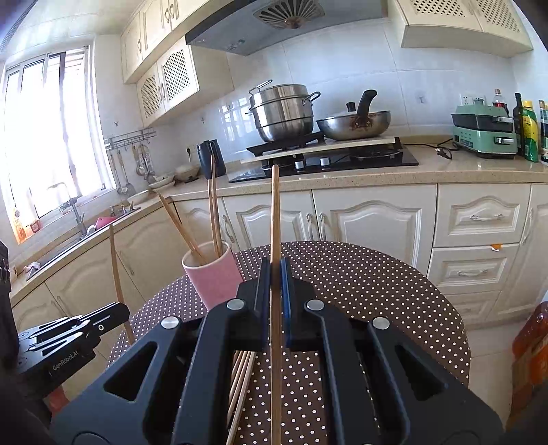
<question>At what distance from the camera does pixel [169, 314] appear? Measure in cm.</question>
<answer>Close to 33.7 cm.</answer>
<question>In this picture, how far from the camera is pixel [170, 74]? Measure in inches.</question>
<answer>Roughly 42.2 in from the viewpoint.</answer>
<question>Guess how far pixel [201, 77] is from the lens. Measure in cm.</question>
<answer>It's 101.9 cm away.</answer>
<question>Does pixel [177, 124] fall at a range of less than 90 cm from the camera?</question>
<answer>No</answer>
